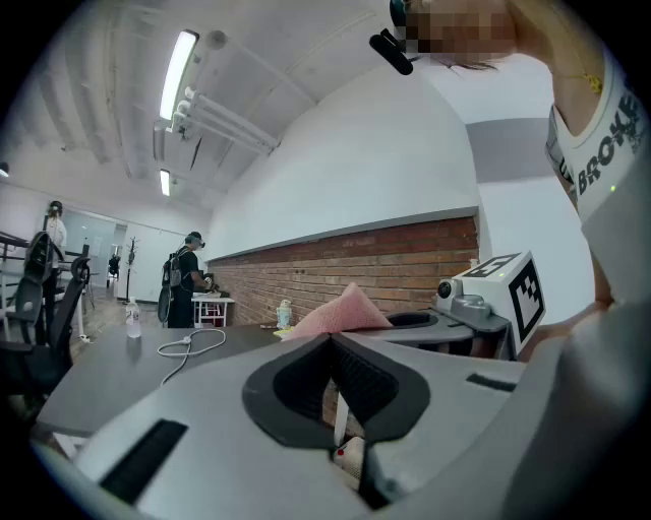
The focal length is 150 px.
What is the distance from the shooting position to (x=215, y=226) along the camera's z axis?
11.324ft

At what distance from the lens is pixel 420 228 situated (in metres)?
0.677

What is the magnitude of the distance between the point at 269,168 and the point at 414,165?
176.3 cm

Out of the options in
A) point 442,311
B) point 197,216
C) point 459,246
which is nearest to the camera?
point 442,311

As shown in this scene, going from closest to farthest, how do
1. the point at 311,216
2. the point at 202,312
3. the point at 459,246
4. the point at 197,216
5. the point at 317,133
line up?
the point at 459,246, the point at 311,216, the point at 317,133, the point at 202,312, the point at 197,216

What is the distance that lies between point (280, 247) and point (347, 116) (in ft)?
4.268

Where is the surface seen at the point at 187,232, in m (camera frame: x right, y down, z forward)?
(-4.219, -0.785, 3.732)

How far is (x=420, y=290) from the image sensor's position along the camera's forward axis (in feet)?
2.111

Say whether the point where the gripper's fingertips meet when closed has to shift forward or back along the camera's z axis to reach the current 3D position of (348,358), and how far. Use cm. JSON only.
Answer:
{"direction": "back", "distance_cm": 2.6}

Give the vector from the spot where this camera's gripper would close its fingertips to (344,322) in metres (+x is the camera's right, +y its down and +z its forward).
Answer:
(0.006, -0.003, 0.003)

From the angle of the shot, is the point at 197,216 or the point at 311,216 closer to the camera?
the point at 311,216

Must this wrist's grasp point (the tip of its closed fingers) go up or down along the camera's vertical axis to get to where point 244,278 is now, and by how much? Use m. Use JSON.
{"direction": "down", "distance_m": 0.233}

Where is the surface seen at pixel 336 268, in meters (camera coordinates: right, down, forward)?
(0.066, 0.071, 0.982)

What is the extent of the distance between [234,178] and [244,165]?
1.946ft

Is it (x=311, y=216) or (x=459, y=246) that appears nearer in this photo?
(x=459, y=246)

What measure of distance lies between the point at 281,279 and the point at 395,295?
38.97 inches

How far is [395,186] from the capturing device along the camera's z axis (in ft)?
2.195

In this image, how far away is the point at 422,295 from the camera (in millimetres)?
636

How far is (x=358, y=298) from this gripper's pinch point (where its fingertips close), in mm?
29

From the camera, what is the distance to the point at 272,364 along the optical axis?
6.5 centimetres

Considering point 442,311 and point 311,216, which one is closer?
point 442,311

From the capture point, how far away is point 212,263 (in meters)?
3.706

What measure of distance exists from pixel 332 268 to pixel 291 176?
95.3 centimetres

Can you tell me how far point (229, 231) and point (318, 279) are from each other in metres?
2.182

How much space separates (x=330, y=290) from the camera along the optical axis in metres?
0.987

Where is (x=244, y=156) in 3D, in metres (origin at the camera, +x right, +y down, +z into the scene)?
(-1.499, -1.867, 2.345)

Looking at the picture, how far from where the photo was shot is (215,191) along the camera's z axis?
3.361 m
